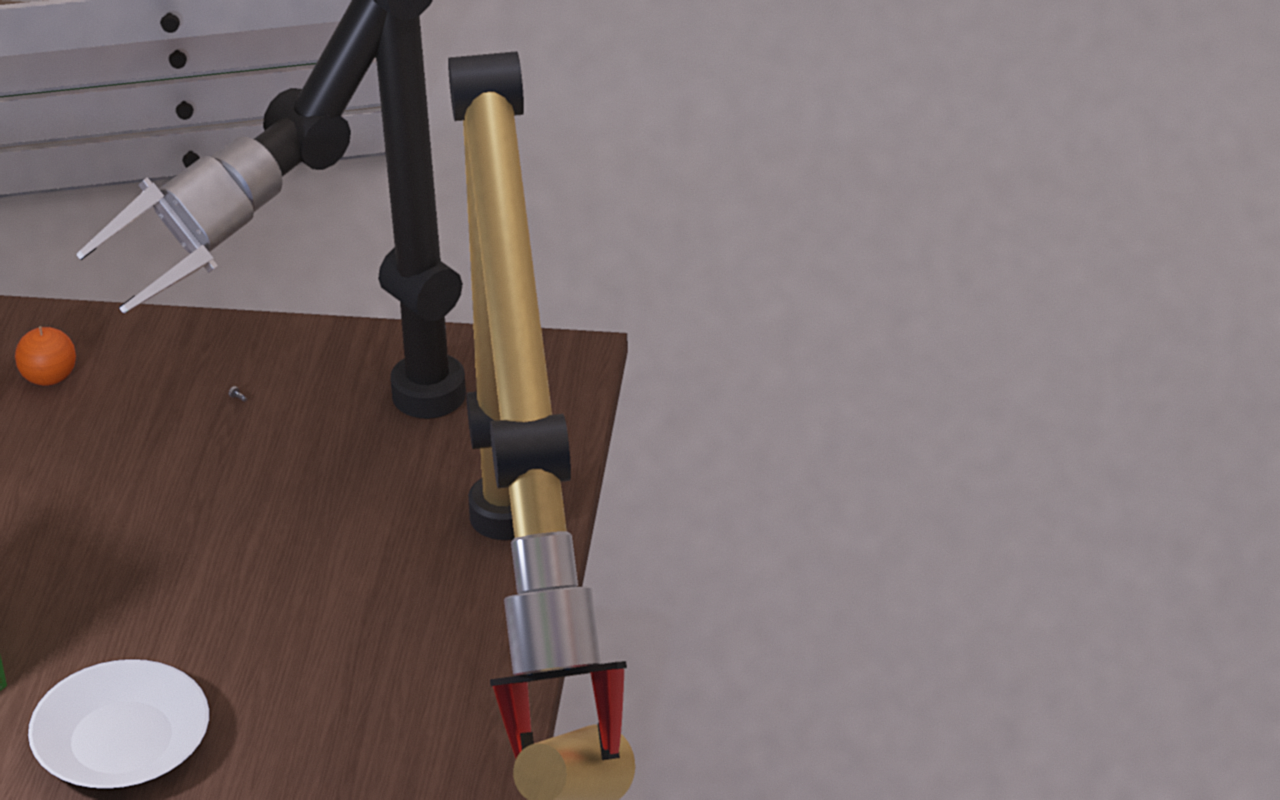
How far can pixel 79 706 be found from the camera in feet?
8.721

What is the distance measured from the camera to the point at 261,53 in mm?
4343

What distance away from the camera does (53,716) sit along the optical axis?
2.640 metres

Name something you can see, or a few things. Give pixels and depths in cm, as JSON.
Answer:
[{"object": "cup", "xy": [573, 768], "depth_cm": 227.8}]

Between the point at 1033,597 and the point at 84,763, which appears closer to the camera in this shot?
the point at 84,763

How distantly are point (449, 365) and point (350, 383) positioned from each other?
0.114 m

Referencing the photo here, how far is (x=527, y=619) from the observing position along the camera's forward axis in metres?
2.312

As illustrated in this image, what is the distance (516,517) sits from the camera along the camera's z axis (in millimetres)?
2341

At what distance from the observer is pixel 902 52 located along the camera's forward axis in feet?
15.498

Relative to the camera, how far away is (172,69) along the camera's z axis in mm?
4333

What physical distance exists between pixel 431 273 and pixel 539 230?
146.9cm

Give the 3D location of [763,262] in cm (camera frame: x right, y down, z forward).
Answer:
(18.4, -20.5, 427.5)

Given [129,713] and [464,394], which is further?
[464,394]

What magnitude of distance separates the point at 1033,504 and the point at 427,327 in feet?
3.913

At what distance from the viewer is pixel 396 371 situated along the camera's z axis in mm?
2999

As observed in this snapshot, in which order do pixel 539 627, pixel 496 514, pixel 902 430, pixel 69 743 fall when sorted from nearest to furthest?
1. pixel 539 627
2. pixel 69 743
3. pixel 496 514
4. pixel 902 430

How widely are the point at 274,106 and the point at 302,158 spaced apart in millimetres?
63

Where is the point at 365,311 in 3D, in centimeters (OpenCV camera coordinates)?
(-40.1, -12.9, 419.5)
